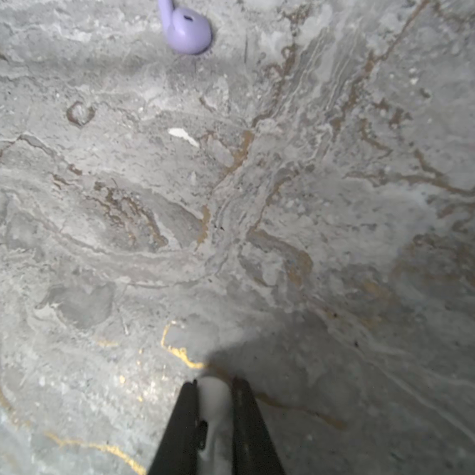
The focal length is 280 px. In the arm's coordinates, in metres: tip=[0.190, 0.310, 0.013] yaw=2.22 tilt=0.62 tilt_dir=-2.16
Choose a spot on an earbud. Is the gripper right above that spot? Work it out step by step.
Earbud: at (186, 27)
Going straight down, the gripper lands at: (213, 393)
Offset right in the picture ≈ -0.009 m
Offset up in the picture ≈ 0.126 m
Picture right, in the arm's axes = (cos(yaw), sin(yaw)) = (cos(2.22), sin(2.22)) = (-0.605, 0.797)
Picture up, in the arm's axes = (-sin(yaw), cos(yaw)) = (-0.797, -0.605)
Move = offset right · picture right + offset up · picture up = -0.009 · (-0.605, 0.797) + 0.126 · (-0.797, -0.605) = (-0.095, -0.083) m
Goal = tip + move = (0.190, 0.310) + (-0.095, -0.083) = (0.095, 0.227) m
Length of the move = √((-0.095)² + (-0.083)²) = 0.126 m
Lined up (within 0.02 m)? 0.126 ≥ 0.02, so no
